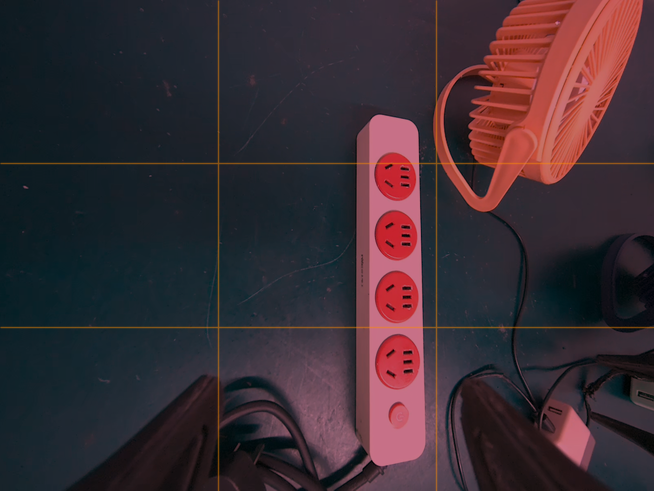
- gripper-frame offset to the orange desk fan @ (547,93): 13.0 centimeters to the right, 8.6 centimeters up, 13.1 centimeters forward.
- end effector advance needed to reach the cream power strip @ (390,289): 10.4 centimeters.
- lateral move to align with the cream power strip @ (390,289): 3.6 centimeters to the right.
